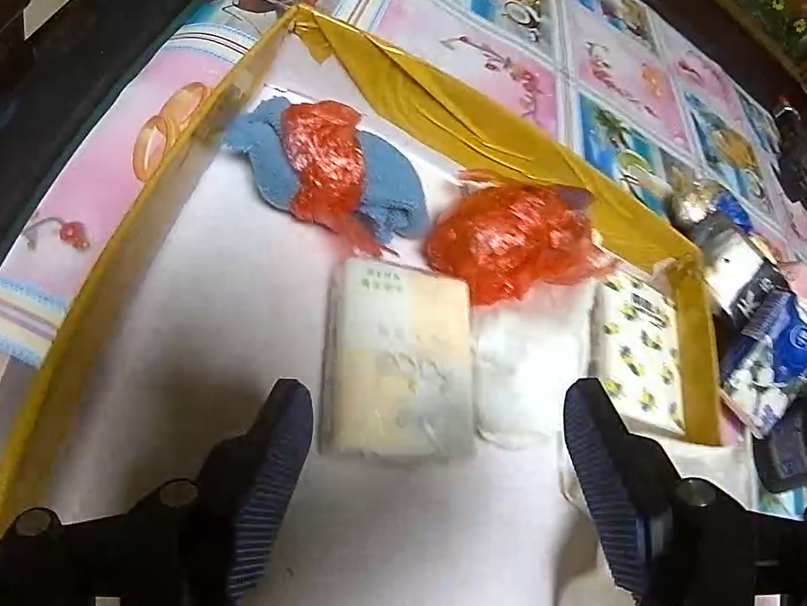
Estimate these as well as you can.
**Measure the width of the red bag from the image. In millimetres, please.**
46 mm

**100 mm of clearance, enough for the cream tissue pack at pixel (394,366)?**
yes

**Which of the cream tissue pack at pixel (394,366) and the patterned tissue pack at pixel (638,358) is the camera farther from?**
the patterned tissue pack

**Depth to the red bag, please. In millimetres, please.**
191 mm

